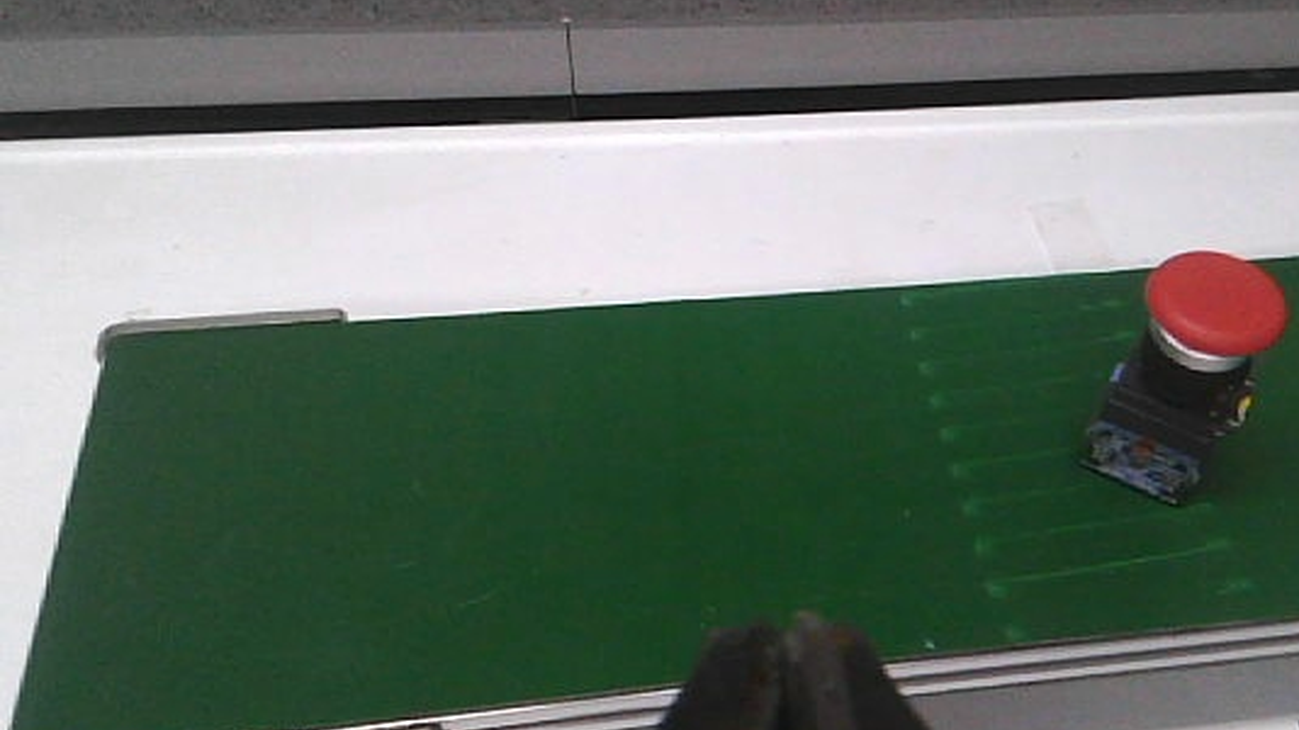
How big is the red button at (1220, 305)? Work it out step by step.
True span ≈ 3.8 cm
Opposite edges: (1150, 282), (1286, 327)
Span in pixels = √((1286 - 1150)² + (327 - 282)²) = 143 px
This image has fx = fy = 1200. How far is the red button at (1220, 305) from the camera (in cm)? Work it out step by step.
Depth = focal length · true span / span in pixels = 1200 · 3.8 / 143 = 31.9 cm
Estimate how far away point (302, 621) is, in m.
0.34
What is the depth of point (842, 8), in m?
0.55
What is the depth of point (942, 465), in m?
0.38
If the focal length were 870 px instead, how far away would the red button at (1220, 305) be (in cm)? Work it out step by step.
Depth = focal length · true span / span in pixels = 870 · 3.8 / 143 = 23.1 cm
